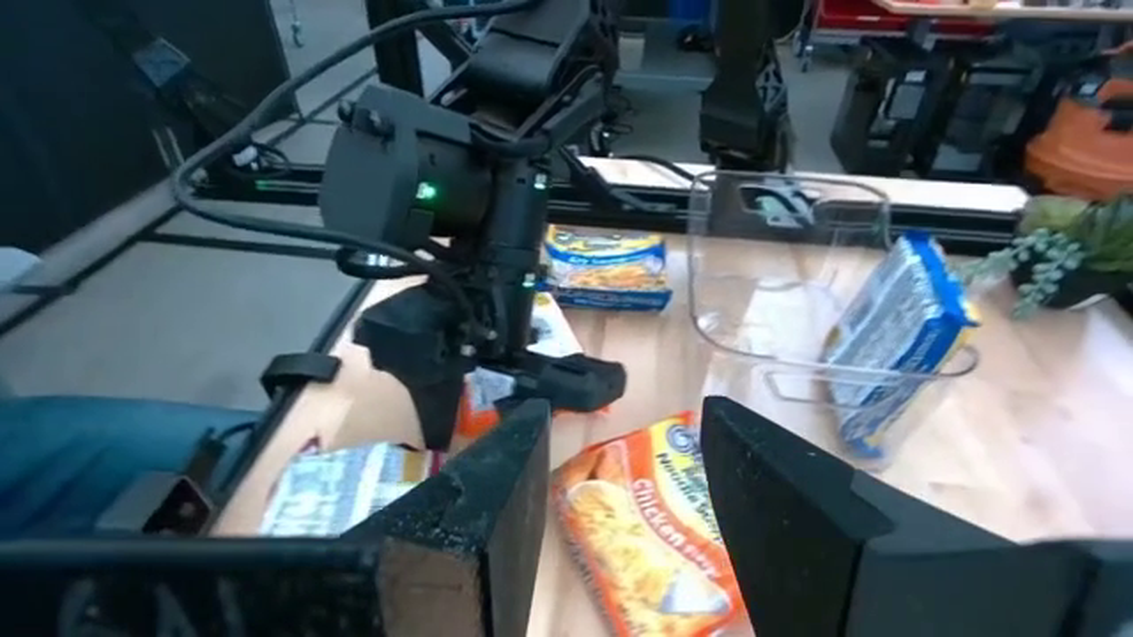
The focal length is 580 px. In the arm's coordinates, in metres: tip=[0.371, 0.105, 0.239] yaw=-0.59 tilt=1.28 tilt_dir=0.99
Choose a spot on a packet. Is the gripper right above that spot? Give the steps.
Packet: at (631, 485)
Going straight down, the gripper lands: below the image
Gap right in the image ≈ 0.019 m
Gap up in the image ≈ 0.139 m
Image right, in the arm's axes = (cos(yaw), sin(yaw)) = (cos(-0.59), sin(-0.59)) = (0.831, -0.556)
Image up, in the arm's axes = (-sin(yaw), cos(yaw)) = (0.556, 0.831)
Move = gap right × image right + gap up × image up = 0.019 × (0.831, -0.556) + 0.139 × (0.556, 0.831) = (0.093, 0.105) m
Goal = tip + move = (0.371, 0.105) + (0.093, 0.105) = (0.464, 0.210) m
Length of the move = √(0.093² + 0.105²) = 0.140 m
Lined up (within 0.02 m)? 0.140 ≥ 0.02, so no
